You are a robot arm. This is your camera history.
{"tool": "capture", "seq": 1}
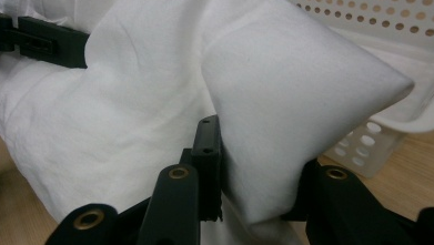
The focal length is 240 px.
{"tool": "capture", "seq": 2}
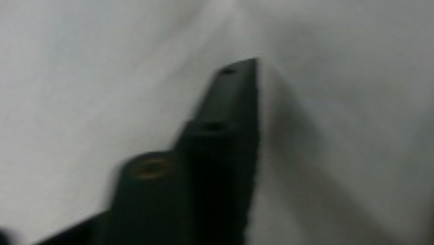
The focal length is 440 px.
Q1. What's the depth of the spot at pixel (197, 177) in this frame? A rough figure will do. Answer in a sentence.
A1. Relative to the camera, the spot at pixel (197, 177) sits at a depth of 0.08 metres.

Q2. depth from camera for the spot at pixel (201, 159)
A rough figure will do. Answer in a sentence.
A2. The depth of the spot at pixel (201, 159) is 0.08 metres.

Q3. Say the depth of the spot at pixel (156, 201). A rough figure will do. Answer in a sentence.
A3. Along the camera's viewing axis, the spot at pixel (156, 201) is 0.07 metres out.

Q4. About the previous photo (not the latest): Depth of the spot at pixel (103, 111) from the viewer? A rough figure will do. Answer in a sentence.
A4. Measured from the camera, the spot at pixel (103, 111) is 0.14 metres away.

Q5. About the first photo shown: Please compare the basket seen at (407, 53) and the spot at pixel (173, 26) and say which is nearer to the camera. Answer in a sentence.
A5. Out of the basket seen at (407, 53) and the spot at pixel (173, 26), closest to the camera is the spot at pixel (173, 26).

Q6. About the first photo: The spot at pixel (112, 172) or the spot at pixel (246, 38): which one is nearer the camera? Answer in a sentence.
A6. In the depth comparison of the spot at pixel (112, 172) and the spot at pixel (246, 38), the closer one is the spot at pixel (246, 38).

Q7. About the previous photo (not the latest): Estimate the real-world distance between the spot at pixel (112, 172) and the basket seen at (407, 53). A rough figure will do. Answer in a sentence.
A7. The straight-line distance between the spot at pixel (112, 172) and the basket seen at (407, 53) is 0.33 metres.

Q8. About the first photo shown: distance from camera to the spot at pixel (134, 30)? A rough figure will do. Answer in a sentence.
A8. The spot at pixel (134, 30) sits 0.14 metres from the camera.

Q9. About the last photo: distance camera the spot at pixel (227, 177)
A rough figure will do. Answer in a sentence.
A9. Seen from the camera, the spot at pixel (227, 177) lies at a depth of 0.08 metres.

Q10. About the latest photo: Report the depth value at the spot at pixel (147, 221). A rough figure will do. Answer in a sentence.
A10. In camera coordinates, the spot at pixel (147, 221) has a depth of 0.06 metres.

